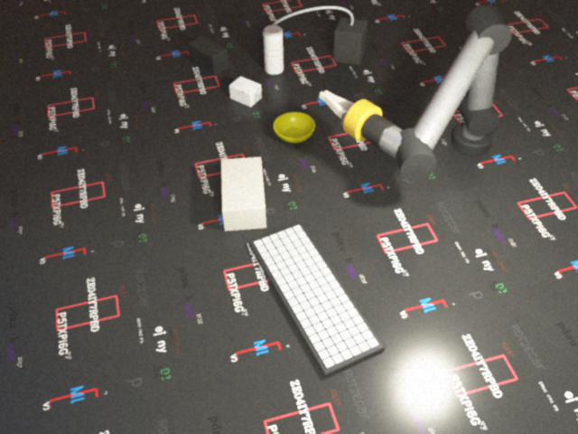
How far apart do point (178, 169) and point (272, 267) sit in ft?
1.308

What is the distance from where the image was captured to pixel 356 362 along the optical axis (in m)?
1.190

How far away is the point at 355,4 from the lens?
2076mm

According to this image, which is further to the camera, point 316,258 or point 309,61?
point 309,61

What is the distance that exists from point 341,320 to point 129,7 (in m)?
1.380

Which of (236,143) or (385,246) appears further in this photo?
(236,143)

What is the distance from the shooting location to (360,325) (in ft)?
4.045

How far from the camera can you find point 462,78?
1.314 metres

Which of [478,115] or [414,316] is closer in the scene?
[414,316]

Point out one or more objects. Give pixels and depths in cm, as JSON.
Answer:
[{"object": "box", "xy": [243, 193], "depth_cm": 140.8}, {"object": "keyboard", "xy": [315, 299], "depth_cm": 127.4}]

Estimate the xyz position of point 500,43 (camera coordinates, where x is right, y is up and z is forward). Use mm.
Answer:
(452, 369, 1347)

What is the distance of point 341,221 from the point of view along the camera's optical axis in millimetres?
1437

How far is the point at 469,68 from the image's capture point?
1.318 m

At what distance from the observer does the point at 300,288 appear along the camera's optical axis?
4.254 ft

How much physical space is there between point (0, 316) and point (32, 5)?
125.2cm

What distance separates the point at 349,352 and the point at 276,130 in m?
0.659

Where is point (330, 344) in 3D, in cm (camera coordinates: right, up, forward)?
(7.8, -24.4, 120.4)

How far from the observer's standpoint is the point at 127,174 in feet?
5.094
